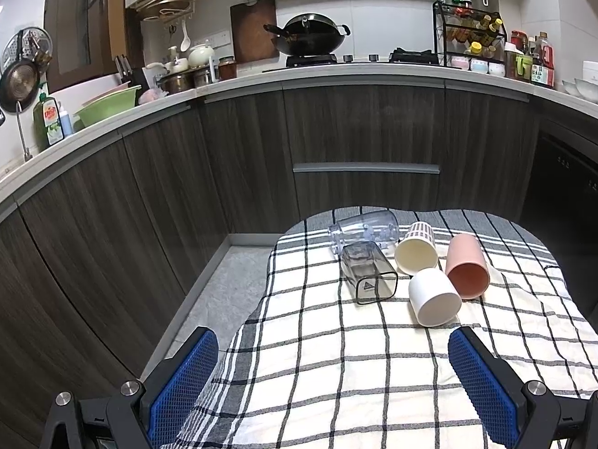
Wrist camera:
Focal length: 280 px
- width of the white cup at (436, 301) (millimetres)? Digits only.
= 63
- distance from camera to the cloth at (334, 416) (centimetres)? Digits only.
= 28.7
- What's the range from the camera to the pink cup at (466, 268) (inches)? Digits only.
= 16.6
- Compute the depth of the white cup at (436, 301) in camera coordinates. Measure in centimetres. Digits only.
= 35.4
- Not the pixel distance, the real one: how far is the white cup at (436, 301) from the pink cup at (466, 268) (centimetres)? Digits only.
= 11.2
